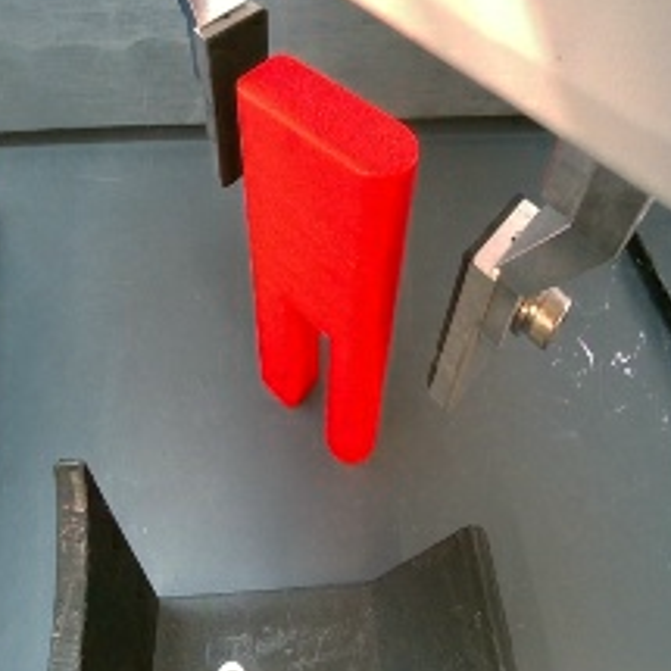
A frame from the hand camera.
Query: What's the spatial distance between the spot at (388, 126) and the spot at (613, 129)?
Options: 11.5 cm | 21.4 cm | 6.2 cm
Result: 6.2 cm
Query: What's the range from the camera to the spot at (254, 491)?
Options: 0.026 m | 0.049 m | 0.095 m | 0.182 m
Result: 0.182 m
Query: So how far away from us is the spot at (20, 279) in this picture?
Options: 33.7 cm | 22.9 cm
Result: 22.9 cm
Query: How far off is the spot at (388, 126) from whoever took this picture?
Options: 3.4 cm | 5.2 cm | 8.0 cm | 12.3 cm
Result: 12.3 cm
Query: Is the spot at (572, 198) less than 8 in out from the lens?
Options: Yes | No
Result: Yes
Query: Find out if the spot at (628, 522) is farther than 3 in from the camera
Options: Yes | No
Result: Yes
